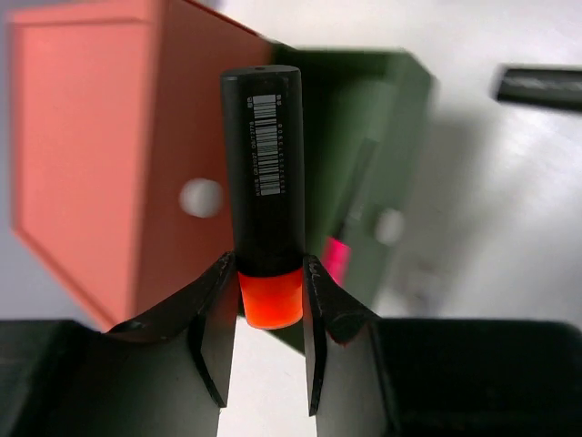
> Need depth of the point at (x=519, y=73) from the camera. No need to be exact. Say it as you would aloud.
Twenty-four centimetres.
> Need depth of the point at (x=486, y=44) from the camera. No need to be exact. Say it as you would aloud.
Twenty-six centimetres.
> Need depth of the point at (x=536, y=98) from the camera. No need to be exact. Say it as you would aloud.
Twenty-four centimetres.
> Need depth of the point at (x=138, y=182) from the camera. No need to be exact. Say it as you would aloud.
Seventeen centimetres.
> Need depth of the point at (x=326, y=280) from the camera. No need to be exact. Say it as you would aloud.
Eleven centimetres.
> Need depth of the point at (x=420, y=281) from the camera. No need to be exact. Say it as you would aloud.
Thirty centimetres.
